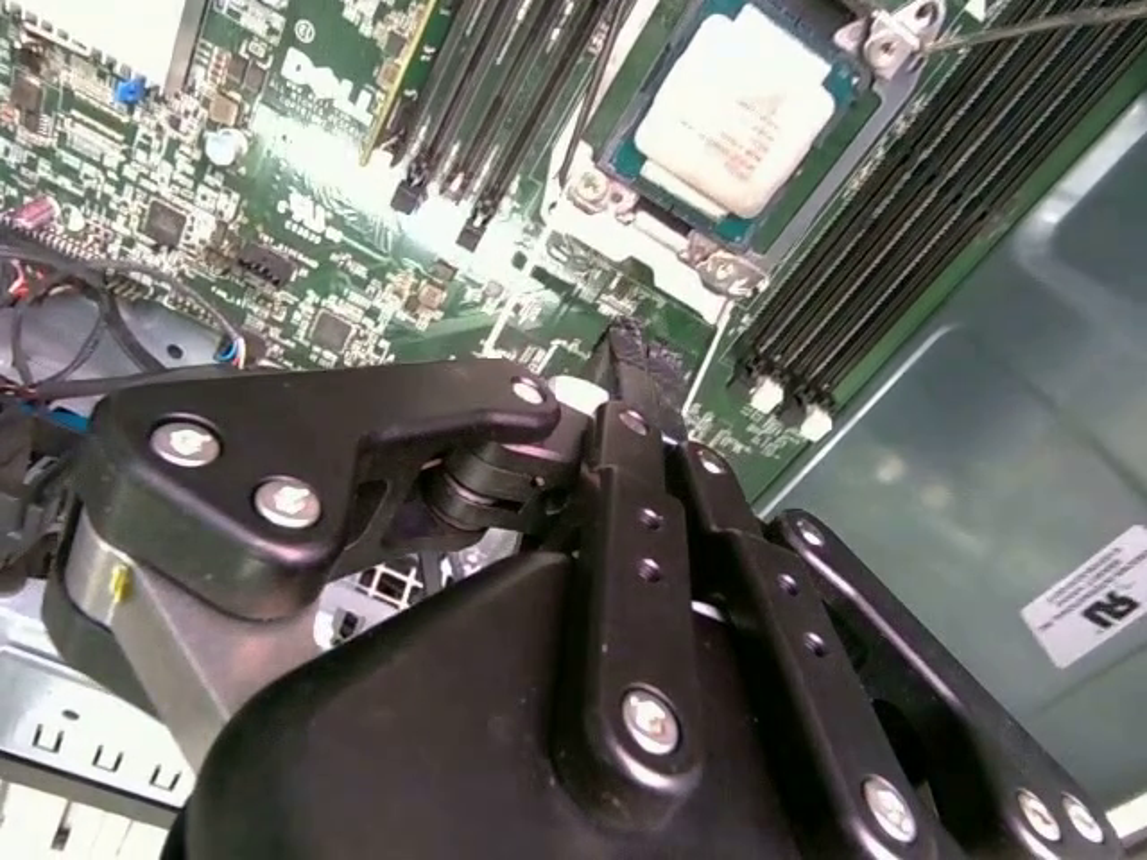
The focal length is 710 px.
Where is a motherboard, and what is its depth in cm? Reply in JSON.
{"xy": [384, 180], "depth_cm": 19.3}
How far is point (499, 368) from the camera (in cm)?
11.6
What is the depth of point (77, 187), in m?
0.214
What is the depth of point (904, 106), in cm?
19.3
